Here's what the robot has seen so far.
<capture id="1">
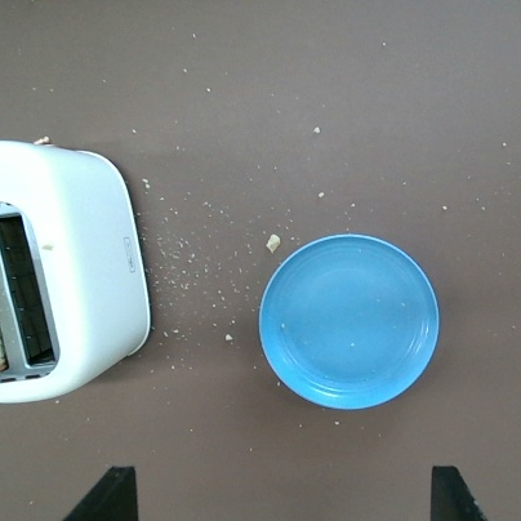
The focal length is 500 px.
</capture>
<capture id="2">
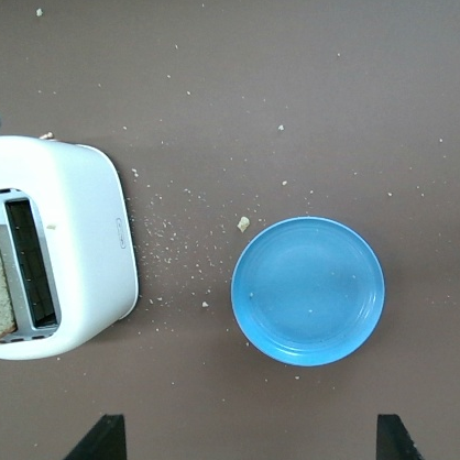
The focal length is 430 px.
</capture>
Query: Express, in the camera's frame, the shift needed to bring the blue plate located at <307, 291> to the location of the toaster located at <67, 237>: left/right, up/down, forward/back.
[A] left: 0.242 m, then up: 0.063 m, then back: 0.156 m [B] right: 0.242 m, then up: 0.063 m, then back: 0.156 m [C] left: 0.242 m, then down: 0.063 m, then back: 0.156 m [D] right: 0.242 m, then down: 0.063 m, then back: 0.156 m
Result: [A] left: 0.242 m, then up: 0.063 m, then back: 0.156 m
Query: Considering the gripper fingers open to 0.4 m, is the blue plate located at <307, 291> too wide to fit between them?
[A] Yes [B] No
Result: [B] No
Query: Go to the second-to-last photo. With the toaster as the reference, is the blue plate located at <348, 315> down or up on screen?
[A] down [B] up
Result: [A] down
